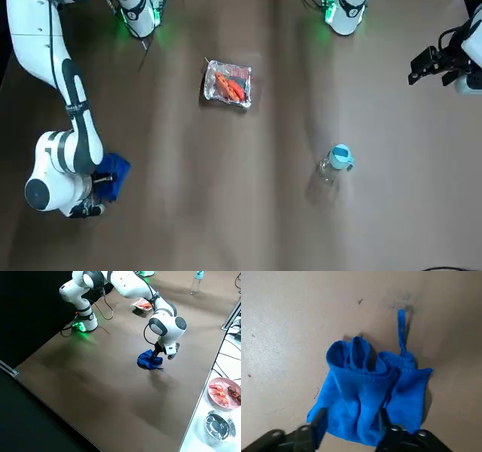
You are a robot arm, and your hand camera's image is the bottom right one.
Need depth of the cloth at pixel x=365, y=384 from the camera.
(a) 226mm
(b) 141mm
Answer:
b
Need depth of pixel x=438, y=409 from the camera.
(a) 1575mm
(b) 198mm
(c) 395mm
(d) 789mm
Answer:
b
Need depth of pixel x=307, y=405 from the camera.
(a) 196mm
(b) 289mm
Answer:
a
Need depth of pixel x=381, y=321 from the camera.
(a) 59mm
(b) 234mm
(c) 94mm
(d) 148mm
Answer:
d
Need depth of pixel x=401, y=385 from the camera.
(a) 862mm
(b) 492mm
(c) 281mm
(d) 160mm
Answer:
d
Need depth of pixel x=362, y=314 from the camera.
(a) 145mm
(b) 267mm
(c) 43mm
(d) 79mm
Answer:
a
